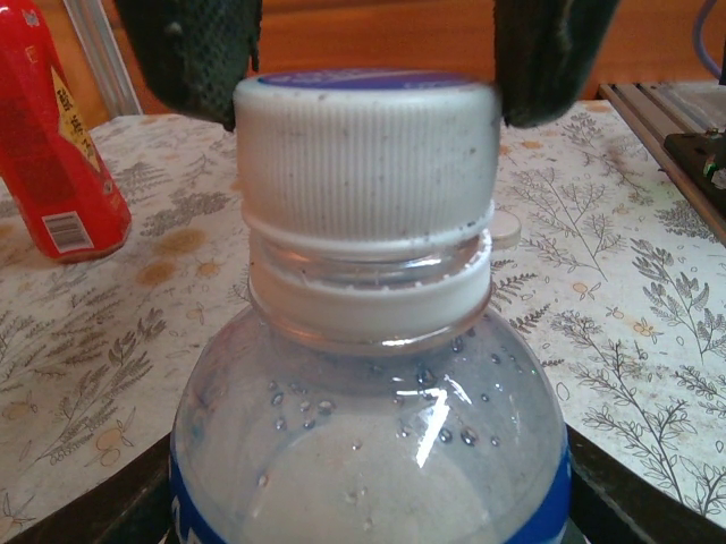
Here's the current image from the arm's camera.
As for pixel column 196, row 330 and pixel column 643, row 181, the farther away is pixel column 643, row 181.
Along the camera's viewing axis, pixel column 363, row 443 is 60 mm out.
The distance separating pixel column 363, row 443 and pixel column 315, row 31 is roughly 658 mm.
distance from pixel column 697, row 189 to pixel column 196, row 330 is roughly 381 mm
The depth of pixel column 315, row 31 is 610 mm.
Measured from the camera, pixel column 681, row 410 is 192 mm away.
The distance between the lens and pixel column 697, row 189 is 342 mm.
